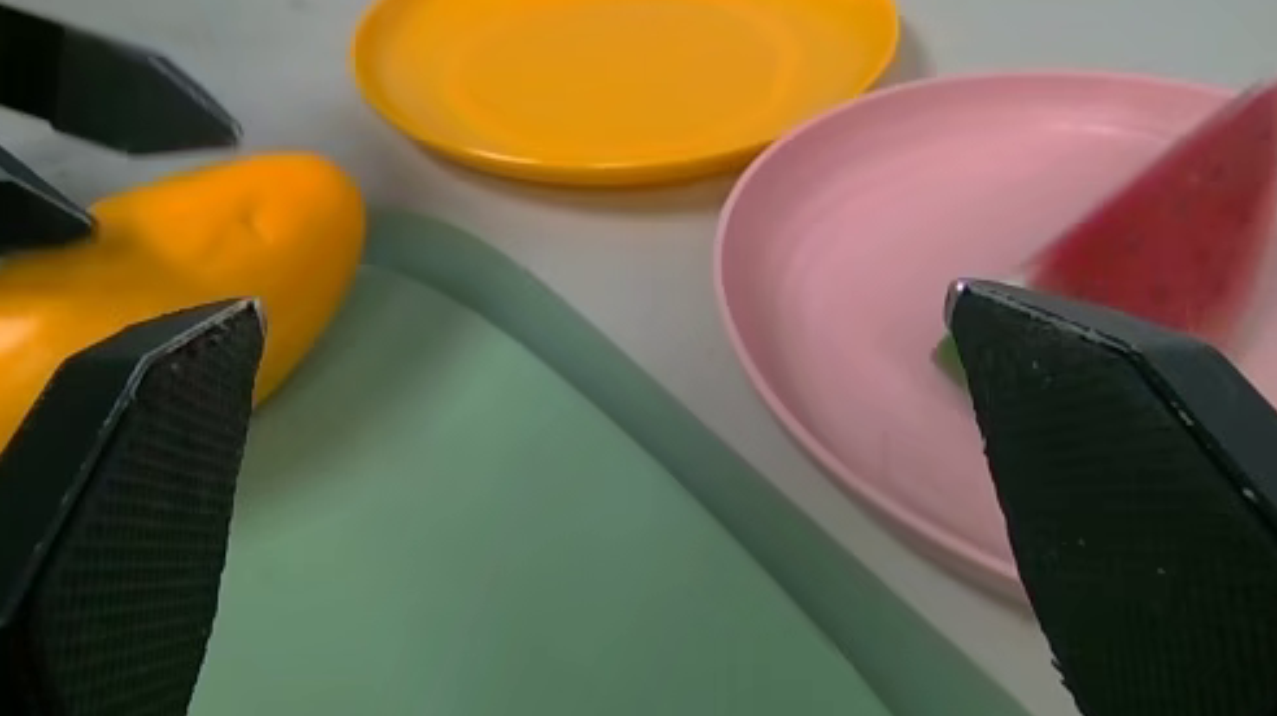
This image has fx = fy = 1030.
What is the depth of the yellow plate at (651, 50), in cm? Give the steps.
Physical size ≈ 19.1 cm
Endpoints: (354, 50), (894, 50)
Apparent size = 894 − 354 = 540 px
Depth = focal length × physical size / apparent size = 1030 × 19.1 / 540 = 36.4 cm
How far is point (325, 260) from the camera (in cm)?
23.5
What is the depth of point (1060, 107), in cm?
31.0
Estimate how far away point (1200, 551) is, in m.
0.066
